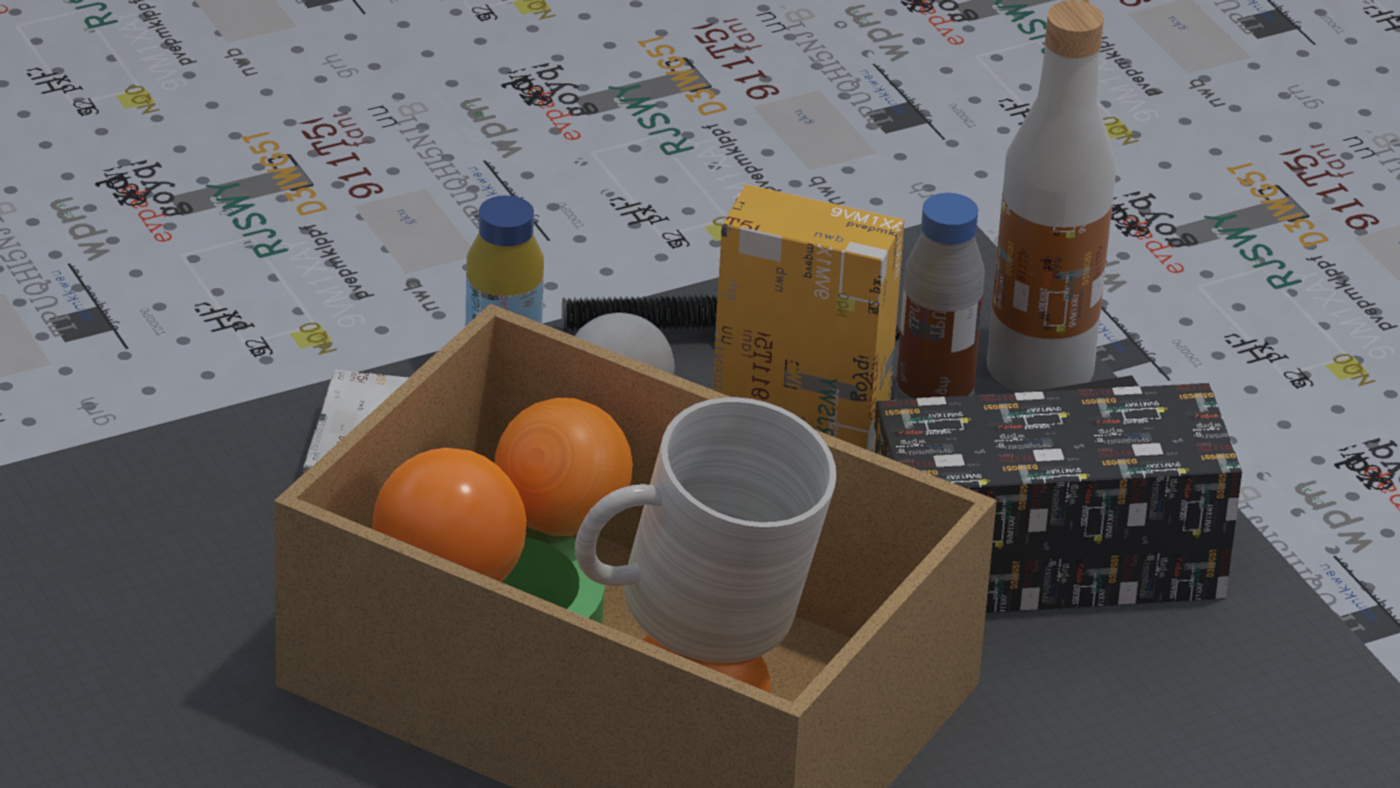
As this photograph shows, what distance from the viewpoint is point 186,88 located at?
4.288m

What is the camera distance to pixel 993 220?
4.186 meters

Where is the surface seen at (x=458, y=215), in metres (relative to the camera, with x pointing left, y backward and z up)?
(0.190, -4.161, 0.141)

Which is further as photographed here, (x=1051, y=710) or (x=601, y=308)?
(x=601, y=308)

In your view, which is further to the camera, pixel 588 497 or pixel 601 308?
pixel 601 308

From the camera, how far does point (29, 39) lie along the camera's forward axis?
4.335 m

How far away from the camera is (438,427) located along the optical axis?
2.737 meters

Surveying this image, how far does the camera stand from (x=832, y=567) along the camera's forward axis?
271.7 cm

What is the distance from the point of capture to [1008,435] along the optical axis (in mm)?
2744

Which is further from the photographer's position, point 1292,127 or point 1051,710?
point 1292,127

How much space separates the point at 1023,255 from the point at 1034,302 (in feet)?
0.097

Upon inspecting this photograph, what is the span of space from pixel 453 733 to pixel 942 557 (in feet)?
0.856

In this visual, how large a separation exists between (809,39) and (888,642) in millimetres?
1855

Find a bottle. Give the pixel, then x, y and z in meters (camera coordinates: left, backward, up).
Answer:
[1055, 218], at (-0.191, -2.843, 0.095)

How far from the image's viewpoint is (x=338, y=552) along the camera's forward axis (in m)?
2.614

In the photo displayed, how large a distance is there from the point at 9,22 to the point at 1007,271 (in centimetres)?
166.6

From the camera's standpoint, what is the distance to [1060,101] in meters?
2.815

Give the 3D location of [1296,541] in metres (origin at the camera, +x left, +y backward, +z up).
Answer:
(-0.438, -3.874, -0.108)
